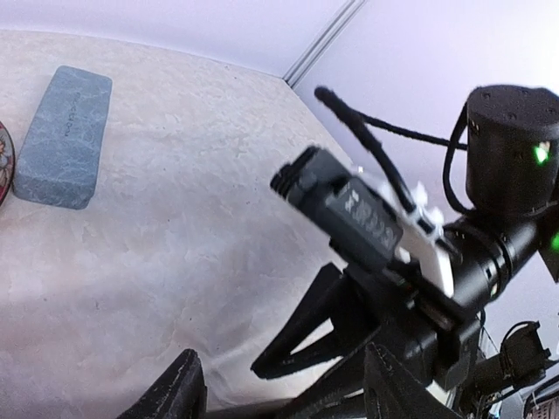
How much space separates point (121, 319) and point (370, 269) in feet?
0.545

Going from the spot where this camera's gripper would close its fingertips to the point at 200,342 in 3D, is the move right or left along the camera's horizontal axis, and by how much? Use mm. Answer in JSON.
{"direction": "left", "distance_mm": 60}

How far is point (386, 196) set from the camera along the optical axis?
110 millimetres

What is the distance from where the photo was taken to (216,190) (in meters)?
0.325

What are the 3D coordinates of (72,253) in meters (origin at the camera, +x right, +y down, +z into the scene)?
(-0.150, 0.031, 0.187)

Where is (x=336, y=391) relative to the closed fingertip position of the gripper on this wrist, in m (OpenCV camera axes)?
(0.024, 0.031, 0.027)

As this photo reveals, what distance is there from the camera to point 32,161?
16.8cm

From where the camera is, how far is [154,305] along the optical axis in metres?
0.205

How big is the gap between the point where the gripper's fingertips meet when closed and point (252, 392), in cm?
14.2

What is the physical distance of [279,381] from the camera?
0.224 meters

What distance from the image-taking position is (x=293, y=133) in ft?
1.780

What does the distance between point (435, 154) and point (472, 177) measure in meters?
0.506

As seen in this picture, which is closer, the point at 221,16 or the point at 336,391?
the point at 336,391

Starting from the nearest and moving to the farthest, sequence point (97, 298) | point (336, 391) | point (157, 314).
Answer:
point (336, 391), point (97, 298), point (157, 314)

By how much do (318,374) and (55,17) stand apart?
1.902 feet

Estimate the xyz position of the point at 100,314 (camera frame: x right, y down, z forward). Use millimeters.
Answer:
(-121, 70, 175)

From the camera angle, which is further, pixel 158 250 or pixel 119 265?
pixel 158 250

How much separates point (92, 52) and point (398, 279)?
453 mm

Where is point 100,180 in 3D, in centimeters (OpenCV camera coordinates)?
(-15.8, -2.6, 23.9)

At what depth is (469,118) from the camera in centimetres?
13.2

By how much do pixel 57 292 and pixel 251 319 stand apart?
0.156 meters

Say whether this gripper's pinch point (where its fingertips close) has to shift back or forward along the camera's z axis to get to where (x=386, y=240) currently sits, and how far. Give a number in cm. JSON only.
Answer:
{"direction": "forward", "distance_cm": 2.0}

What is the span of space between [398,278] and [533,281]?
583 millimetres

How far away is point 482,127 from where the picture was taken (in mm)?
124

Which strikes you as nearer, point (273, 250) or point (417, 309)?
point (417, 309)

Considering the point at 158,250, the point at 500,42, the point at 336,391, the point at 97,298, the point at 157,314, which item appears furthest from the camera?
the point at 500,42

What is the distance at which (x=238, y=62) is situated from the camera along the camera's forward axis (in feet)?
2.083
